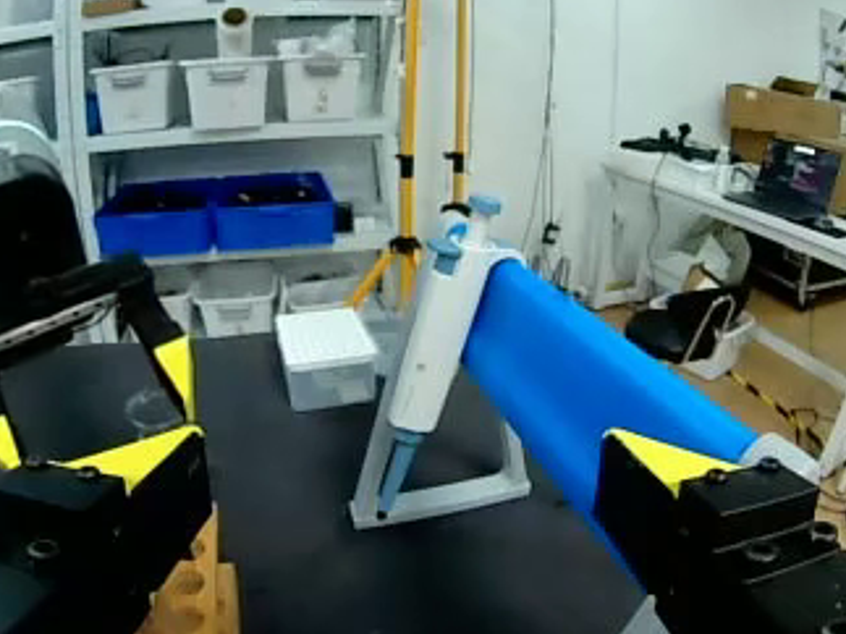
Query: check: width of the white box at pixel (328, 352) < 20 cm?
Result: Yes.
